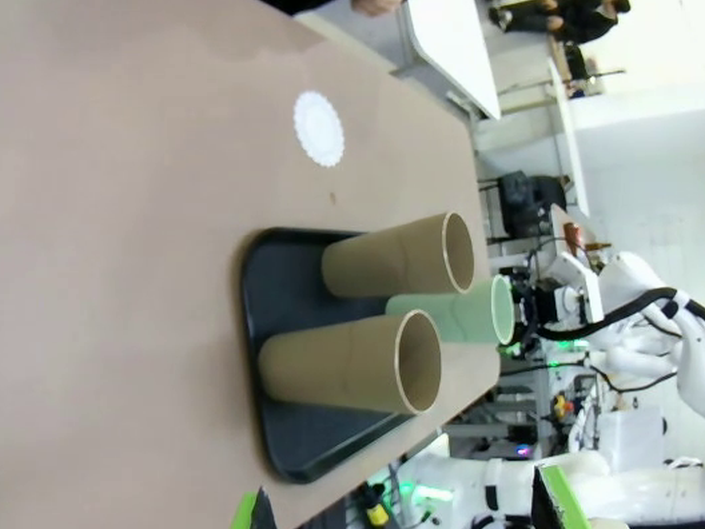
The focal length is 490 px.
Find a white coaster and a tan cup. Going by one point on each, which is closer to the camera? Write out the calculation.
White coaster: pixel (319, 132), depth ≈ 56.9 cm
Tan cup: pixel (375, 362), depth ≈ 36.6 cm
Comparison: 36.6 < 56.9
Answer: tan cup
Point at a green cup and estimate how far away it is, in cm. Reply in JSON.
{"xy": [477, 315], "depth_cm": 60.1}
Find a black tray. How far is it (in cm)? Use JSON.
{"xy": [311, 438], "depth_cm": 50.6}
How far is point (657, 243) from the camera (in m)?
4.106
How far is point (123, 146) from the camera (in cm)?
33.8
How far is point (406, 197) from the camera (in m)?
0.757
